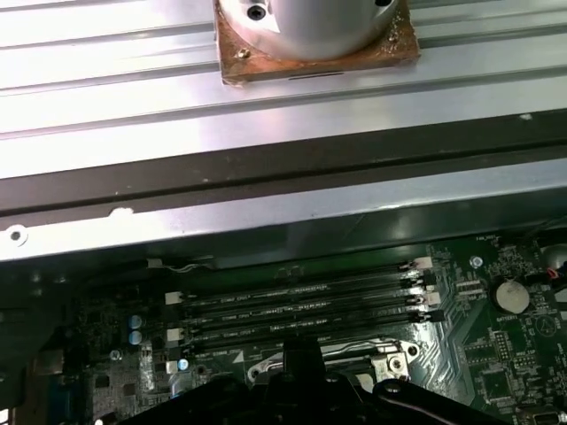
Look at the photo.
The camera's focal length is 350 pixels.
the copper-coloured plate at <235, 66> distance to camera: 270 mm
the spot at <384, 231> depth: 173 mm
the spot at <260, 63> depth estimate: 270 mm
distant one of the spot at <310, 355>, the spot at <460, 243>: the spot at <460, 243>
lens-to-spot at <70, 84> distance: 272 mm
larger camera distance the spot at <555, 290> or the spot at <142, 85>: the spot at <142, 85>
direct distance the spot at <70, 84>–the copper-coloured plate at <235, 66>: 130 mm
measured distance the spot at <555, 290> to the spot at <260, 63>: 260 mm
